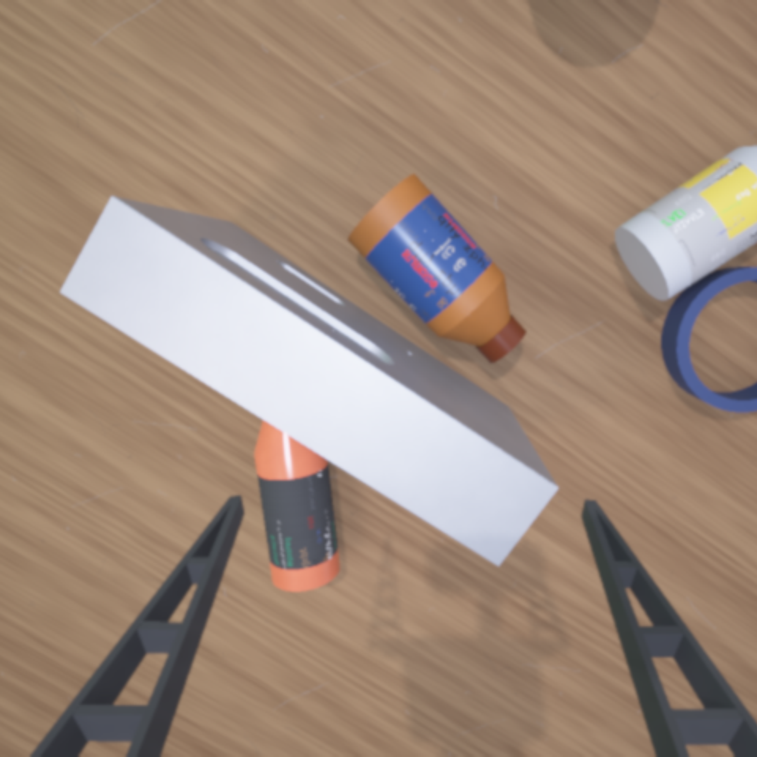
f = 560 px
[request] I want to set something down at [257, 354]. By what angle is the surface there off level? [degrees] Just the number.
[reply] 0
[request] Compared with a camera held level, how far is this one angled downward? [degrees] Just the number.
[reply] 78
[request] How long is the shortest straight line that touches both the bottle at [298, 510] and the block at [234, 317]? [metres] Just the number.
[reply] 0.014
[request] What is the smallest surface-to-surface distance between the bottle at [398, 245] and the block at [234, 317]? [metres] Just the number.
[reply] 0.015
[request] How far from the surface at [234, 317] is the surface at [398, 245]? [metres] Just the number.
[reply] 0.113
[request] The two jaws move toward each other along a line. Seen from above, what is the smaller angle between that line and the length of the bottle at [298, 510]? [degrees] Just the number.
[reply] 85
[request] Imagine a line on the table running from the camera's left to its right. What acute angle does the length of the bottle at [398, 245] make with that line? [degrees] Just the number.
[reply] 46
